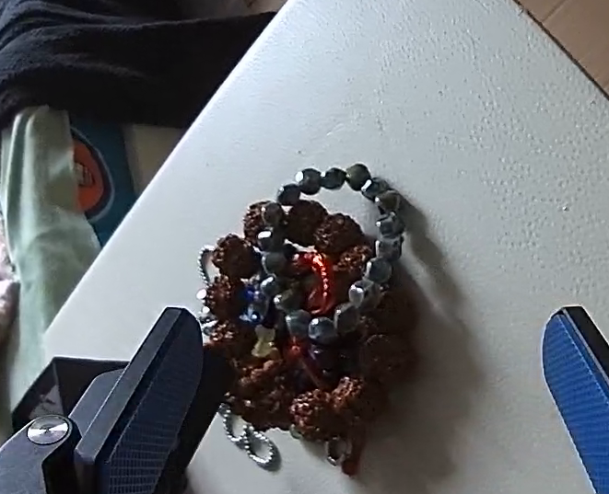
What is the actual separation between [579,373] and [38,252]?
0.54m

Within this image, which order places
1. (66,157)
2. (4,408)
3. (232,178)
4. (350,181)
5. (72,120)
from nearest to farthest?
1. (350,181)
2. (232,178)
3. (4,408)
4. (66,157)
5. (72,120)

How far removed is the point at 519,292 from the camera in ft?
0.54

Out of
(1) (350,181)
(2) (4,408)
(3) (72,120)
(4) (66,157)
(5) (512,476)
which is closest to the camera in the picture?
(5) (512,476)

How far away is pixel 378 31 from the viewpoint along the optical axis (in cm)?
21.8

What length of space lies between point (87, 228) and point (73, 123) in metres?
0.18

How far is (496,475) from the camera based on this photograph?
0.16 meters

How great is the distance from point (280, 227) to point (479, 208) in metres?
0.07

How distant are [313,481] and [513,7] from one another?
0.20 metres

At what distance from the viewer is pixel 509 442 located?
16.3 centimetres

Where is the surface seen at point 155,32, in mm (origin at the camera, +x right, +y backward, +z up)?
(-226, -774, 308)

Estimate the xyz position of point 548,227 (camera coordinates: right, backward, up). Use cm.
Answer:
(7.3, -16.0, 0.5)

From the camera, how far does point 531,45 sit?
16.7 cm

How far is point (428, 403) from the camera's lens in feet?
0.61

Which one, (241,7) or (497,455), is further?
(241,7)

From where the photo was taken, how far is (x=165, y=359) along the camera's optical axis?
0.10 m

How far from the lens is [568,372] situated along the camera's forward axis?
3.87 inches

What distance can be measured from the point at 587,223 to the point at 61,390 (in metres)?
0.26

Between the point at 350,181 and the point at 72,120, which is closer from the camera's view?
the point at 350,181

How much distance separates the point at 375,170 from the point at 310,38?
8.0cm

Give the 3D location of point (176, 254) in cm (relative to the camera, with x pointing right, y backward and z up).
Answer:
(-7.1, -30.9, -0.5)

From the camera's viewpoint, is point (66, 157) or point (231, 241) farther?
point (66, 157)

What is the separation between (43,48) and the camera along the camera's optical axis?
2.245 feet
